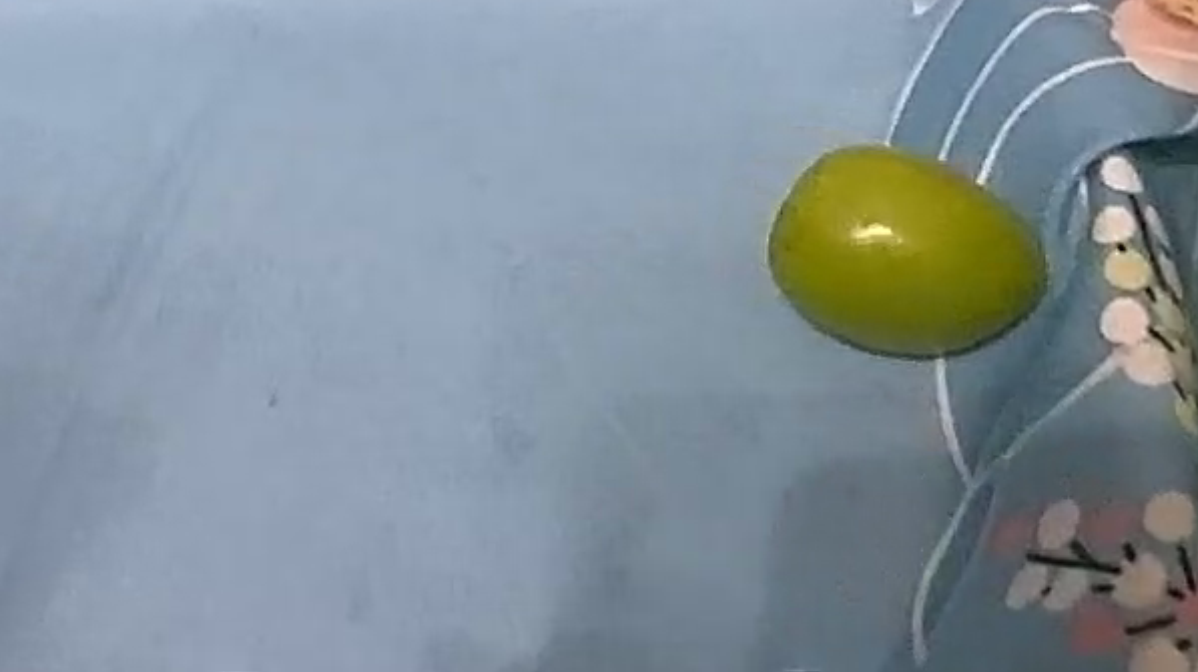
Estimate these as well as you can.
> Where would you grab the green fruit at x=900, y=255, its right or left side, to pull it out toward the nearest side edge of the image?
right
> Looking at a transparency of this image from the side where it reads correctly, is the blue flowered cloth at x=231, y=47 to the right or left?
left
